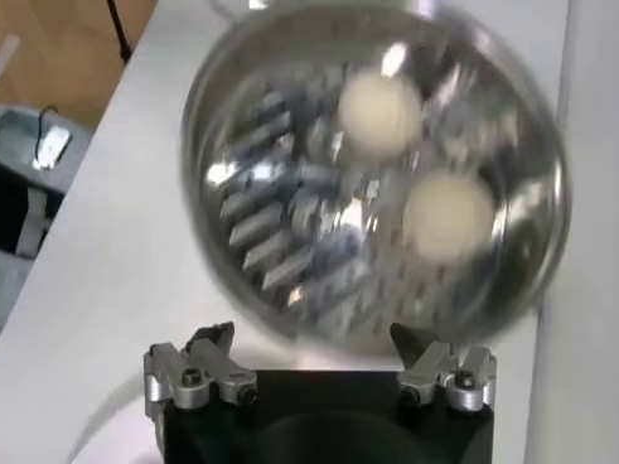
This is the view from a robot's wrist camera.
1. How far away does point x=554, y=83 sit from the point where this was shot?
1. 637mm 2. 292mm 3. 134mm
1
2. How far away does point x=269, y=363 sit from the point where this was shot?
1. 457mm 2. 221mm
1
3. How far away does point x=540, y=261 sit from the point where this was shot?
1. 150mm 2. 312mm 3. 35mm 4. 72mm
2
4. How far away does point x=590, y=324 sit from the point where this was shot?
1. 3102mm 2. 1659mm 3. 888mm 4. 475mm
4
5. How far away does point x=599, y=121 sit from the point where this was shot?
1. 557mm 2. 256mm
1
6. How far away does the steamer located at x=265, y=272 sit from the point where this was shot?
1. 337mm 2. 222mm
1
